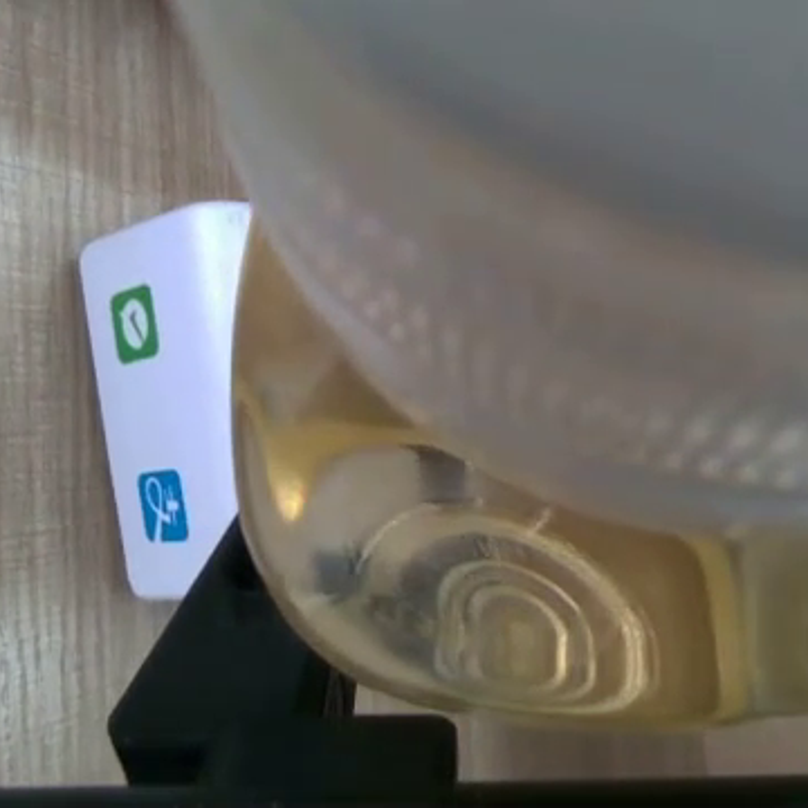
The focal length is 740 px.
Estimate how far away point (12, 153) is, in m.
0.18
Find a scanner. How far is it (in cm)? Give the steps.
Position in the image: (164, 405)
Endpoints: (149, 597), (165, 214)
Size in pixels = sqrt((165 - 149)**2 + (597 - 214)**2) = 383 px
Real size ~ 9.4 cm
Depth = focal length * real size / size in pixels = 740 * 9.4 / 383 = 18.2 cm
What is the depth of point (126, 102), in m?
0.21
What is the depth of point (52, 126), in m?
0.19
